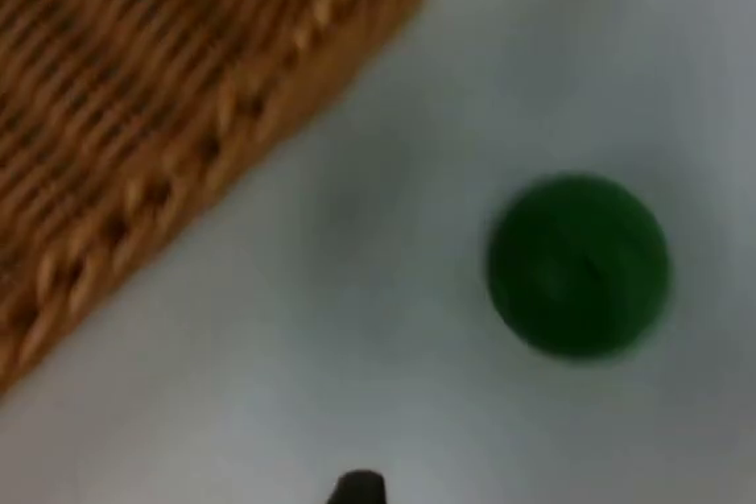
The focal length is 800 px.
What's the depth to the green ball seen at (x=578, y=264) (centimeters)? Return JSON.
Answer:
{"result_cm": 18.2}
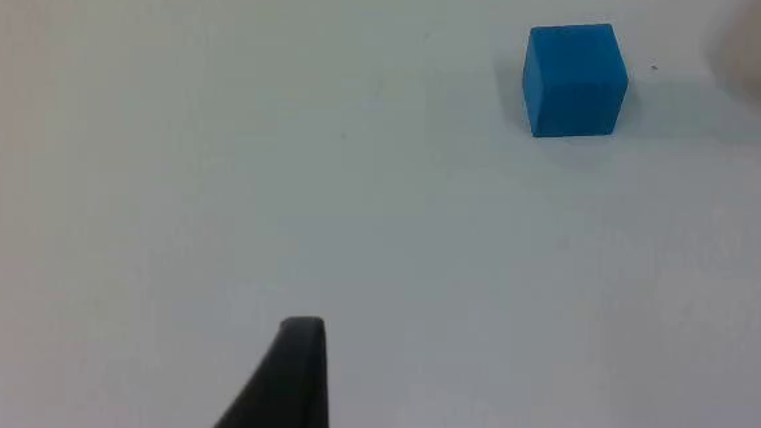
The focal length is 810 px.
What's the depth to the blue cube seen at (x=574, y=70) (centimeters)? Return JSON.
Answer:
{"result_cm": 47.6}
